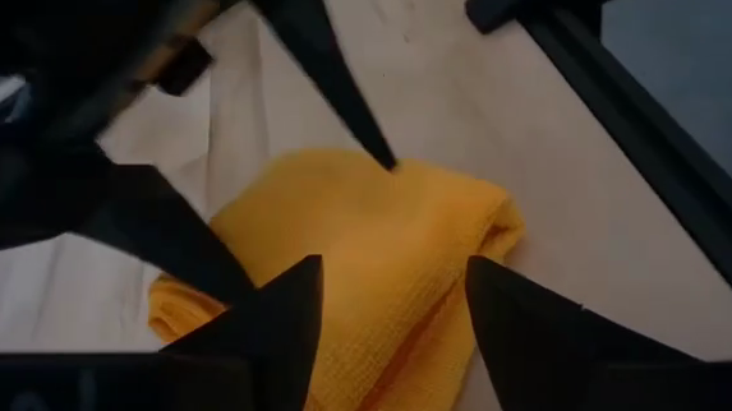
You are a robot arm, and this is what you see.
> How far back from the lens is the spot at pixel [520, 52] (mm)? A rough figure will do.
193
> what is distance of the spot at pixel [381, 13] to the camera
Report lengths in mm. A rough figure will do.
252
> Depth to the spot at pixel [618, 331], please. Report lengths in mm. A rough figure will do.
66
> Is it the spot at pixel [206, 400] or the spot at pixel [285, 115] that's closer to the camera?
spot at pixel [206, 400]
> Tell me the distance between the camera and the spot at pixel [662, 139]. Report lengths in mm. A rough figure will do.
148
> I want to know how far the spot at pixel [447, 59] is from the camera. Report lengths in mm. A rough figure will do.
209
